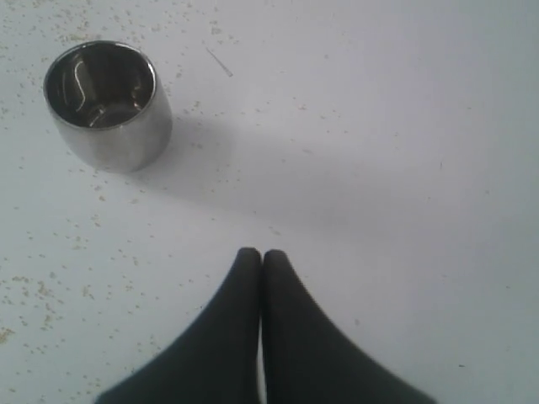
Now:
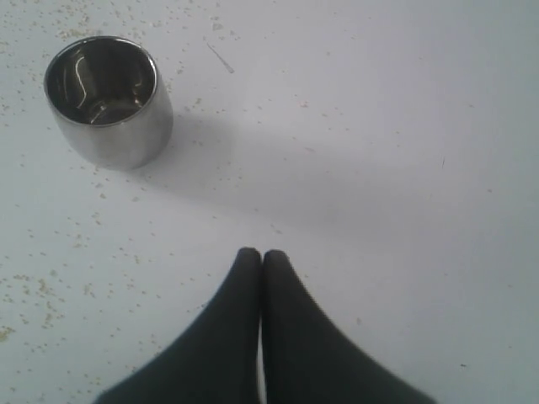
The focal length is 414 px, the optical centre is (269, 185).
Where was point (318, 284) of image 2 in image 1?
[316, 286]
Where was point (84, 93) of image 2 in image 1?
[83, 97]
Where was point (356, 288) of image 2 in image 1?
[354, 289]
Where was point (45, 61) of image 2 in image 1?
[44, 65]
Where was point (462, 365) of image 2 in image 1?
[460, 366]
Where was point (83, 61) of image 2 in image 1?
[82, 66]
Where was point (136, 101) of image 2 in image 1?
[135, 104]
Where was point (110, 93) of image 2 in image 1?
[109, 97]
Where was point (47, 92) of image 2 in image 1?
[47, 96]
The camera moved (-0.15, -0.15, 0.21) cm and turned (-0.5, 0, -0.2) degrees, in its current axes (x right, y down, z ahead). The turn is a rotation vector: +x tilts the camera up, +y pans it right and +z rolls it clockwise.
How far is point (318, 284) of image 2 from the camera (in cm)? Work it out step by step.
Same point in image 1: (316, 286)
Lens distortion: small
Corrected for the turn = (316, 286) rotated by (0.5, 0, 0.2) degrees = (316, 282)
Shift in x = 316 - 318 = -2 px, too small to triangulate
Depth by eye ≈ 30.5 cm
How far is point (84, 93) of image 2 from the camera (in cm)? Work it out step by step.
Same point in image 1: (83, 97)
Lens distortion: small
Corrected for the turn = (83, 97) rotated by (0.5, 0, 0.2) degrees = (83, 93)
Shift in x = 83 - 84 = -1 px, too small to triangulate
Depth by eye ≈ 30.3 cm
